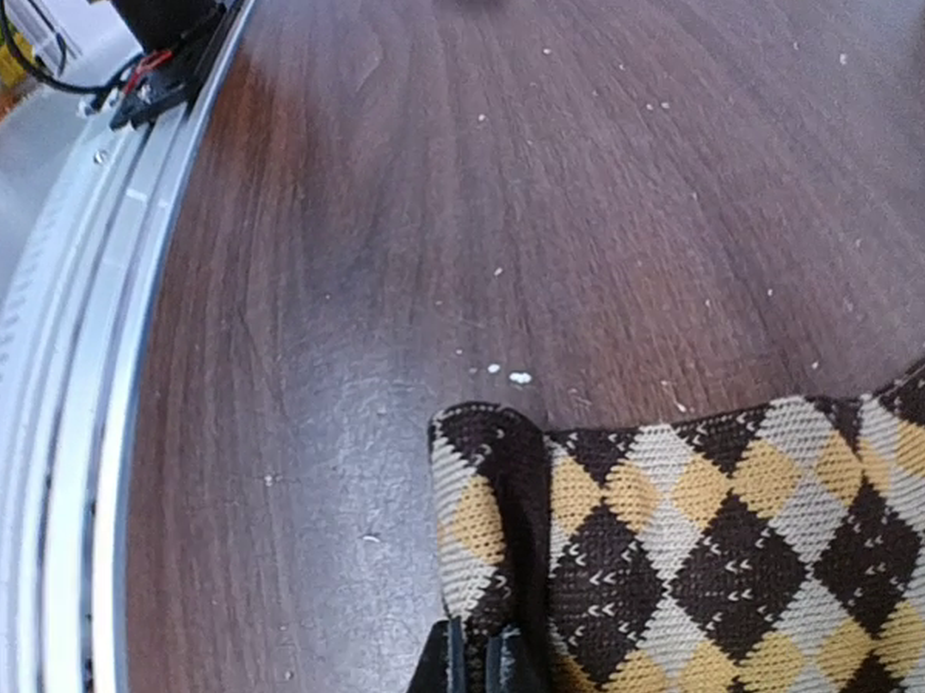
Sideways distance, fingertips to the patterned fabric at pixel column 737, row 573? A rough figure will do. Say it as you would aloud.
Fifty-two millimetres to the right
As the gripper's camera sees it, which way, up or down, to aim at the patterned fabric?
Up
